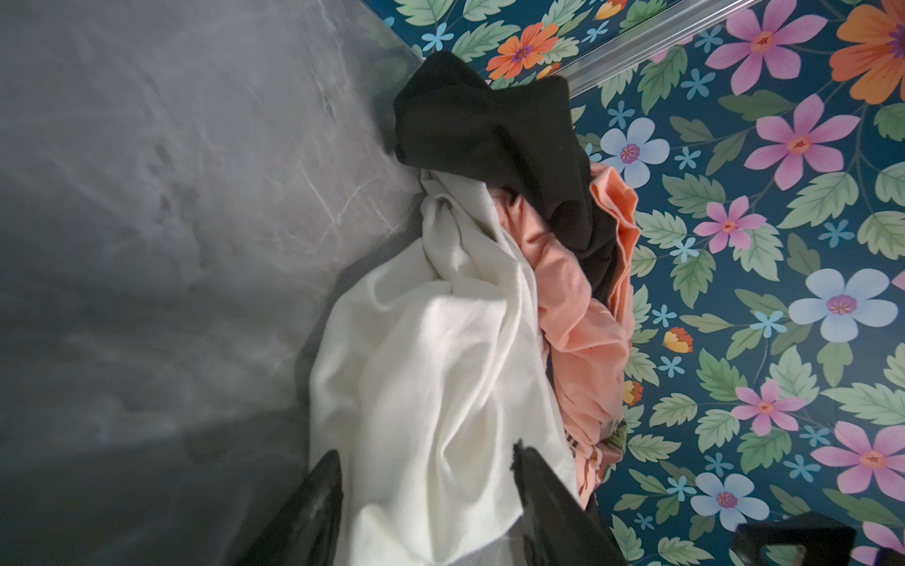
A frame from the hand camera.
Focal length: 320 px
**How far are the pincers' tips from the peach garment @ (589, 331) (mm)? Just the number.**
127

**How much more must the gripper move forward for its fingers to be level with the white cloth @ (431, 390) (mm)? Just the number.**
25

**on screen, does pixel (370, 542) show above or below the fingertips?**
below

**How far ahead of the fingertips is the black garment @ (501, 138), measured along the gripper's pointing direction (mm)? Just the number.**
111

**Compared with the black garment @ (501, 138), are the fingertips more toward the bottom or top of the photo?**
bottom

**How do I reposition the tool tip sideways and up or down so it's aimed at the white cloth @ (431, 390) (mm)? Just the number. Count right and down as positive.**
0, -5

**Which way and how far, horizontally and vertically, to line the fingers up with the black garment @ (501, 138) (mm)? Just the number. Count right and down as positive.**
35, -79

